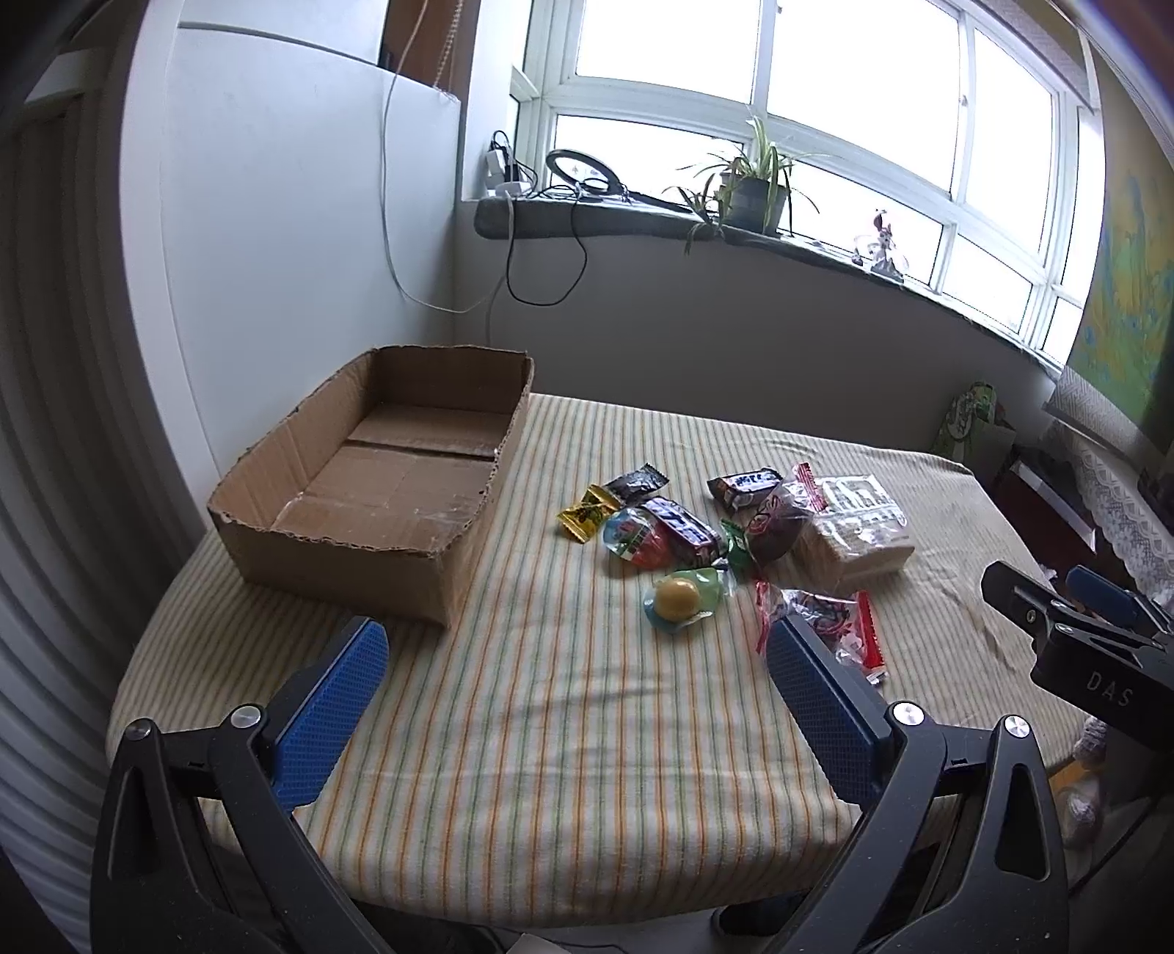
How broad is the yellow ball candy @ (674,597)?

Something like 0.028m.

Next, the distance between the cardboard box @ (360,505) and the yellow ball candy @ (674,597).

I'd say 0.224m.

How far back from the lens is the cardboard box @ (360,505)?

That's 0.300m.

